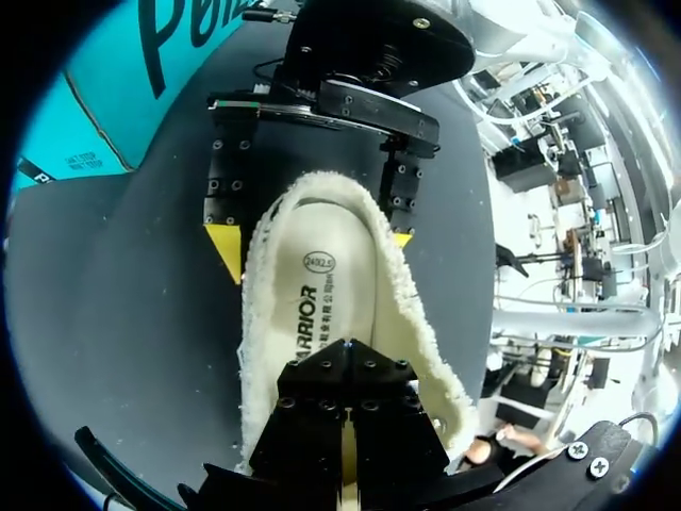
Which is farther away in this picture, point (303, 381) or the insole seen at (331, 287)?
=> the insole seen at (331, 287)
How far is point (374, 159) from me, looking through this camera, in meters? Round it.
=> approximately 0.18m
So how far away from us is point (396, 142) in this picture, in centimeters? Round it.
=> approximately 12cm
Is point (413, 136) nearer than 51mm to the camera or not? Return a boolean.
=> false
